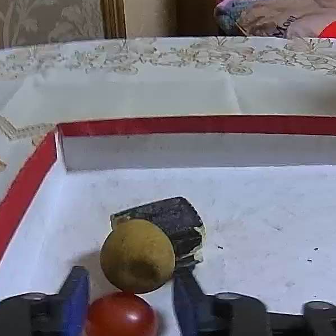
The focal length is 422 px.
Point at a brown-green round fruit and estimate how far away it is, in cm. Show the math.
Pixel: (137, 255)
Opposite edges: (121, 290), (156, 225)
Size in the image = √((156 − 121)² + (290 − 225)²) = 74 px
Physical size ≈ 2.7 cm
Depth = focal length × physical size ÷ size in the image = 422 × 2.7 ÷ 74 = 15.4 cm
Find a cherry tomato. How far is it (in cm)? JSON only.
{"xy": [120, 323], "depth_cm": 15.1}
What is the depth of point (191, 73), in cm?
42.6
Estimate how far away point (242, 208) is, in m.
0.236
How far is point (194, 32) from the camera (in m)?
1.143
